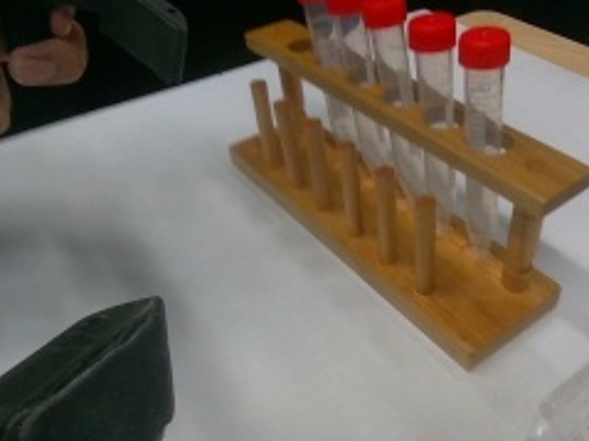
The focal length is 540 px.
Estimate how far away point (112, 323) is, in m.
0.076
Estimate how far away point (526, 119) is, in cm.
42.4
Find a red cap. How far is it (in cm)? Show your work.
Location: (484, 40)
Edge pixels: (459, 48), (508, 48)
Span in the image = 508 - 459 = 49 px
Physical span ≈ 1.9 cm
Depth = focal length · physical span / span in the image = 540 · 1.9 / 49 = 20.9 cm
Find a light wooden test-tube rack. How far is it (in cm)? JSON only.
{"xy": [469, 296], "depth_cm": 27.4}
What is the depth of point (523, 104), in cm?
44.1
